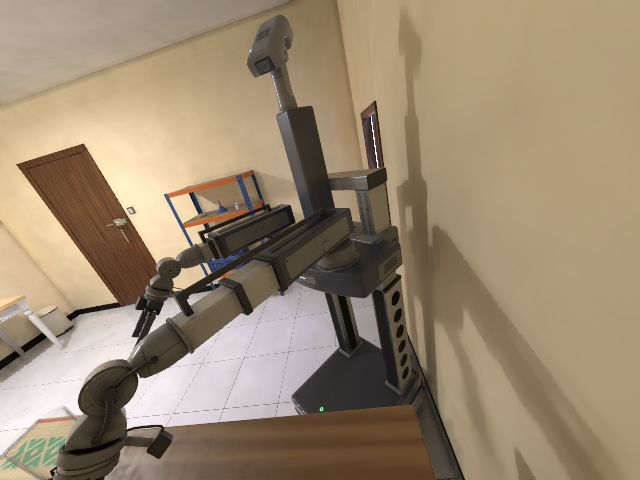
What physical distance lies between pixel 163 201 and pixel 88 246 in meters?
1.34

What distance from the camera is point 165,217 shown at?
8.976 ft

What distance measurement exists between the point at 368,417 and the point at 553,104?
0.65 metres

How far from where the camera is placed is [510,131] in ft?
1.11

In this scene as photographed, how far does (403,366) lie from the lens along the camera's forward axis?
1.11 metres

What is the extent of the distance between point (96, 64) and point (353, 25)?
7.702ft

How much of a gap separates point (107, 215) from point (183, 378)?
7.332 ft

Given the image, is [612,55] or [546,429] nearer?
[612,55]

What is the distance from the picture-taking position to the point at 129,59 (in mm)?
2099

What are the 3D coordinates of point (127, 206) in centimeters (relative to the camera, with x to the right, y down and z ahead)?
(-231.0, -40.2, 270.1)

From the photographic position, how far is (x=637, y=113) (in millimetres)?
197

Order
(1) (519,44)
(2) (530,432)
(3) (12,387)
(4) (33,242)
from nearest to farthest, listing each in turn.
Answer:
(1) (519,44) → (2) (530,432) → (3) (12,387) → (4) (33,242)

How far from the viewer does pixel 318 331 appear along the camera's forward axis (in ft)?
6.55

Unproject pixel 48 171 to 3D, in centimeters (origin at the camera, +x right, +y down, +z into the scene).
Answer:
(-309.7, -78.1, 256.8)

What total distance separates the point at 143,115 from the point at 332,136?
1.93m

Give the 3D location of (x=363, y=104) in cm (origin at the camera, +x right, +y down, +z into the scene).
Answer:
(30.7, -95.7, 159.0)

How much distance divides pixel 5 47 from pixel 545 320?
10.438 ft

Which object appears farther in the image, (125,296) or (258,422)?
(125,296)

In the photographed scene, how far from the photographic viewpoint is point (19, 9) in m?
1.32

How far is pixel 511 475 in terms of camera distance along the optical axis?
547 mm

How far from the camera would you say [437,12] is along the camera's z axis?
1.532 feet

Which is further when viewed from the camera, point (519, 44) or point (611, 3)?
point (519, 44)

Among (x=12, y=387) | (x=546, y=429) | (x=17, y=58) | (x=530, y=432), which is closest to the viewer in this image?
(x=546, y=429)
